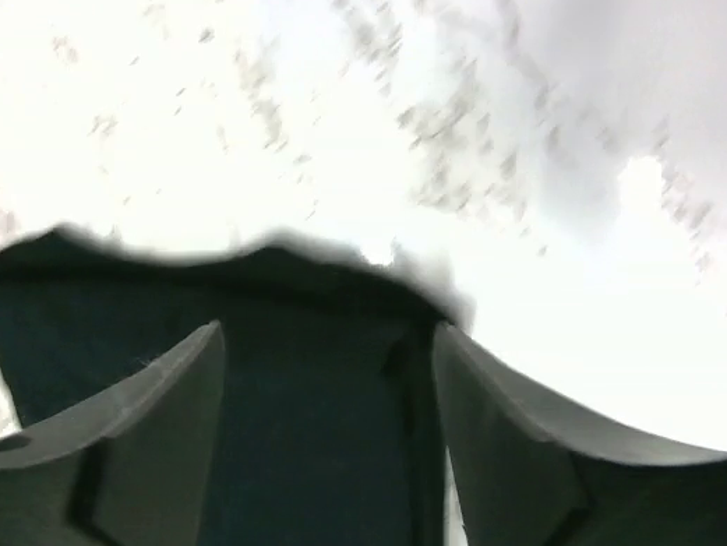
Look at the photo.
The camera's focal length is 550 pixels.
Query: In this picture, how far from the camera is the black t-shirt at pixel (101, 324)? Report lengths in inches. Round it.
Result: Approx. 11 in
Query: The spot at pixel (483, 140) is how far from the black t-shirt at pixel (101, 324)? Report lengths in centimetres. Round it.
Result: Approx. 20 cm
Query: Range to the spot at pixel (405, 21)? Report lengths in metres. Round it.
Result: Approx. 0.18 m
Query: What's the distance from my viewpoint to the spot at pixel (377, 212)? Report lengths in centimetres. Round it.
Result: Approx. 22 cm
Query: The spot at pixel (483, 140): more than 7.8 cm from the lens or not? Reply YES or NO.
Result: YES
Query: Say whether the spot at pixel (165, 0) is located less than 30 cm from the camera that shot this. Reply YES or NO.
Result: YES
